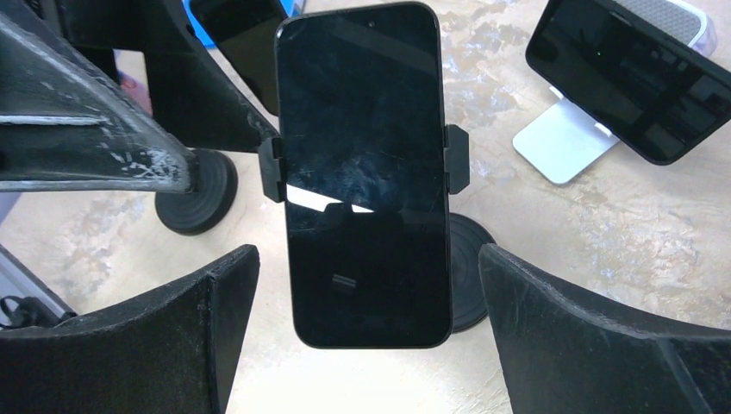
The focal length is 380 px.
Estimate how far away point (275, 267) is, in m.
0.405
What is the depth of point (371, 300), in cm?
16.3
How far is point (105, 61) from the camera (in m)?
0.188
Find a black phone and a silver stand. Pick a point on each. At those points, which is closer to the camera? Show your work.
Black phone: at (362, 172), depth ≈ 16.0 cm
Silver stand: at (560, 142), depth ≈ 35.0 cm
Compare the depths: 16.0 < 35.0
Answer: black phone
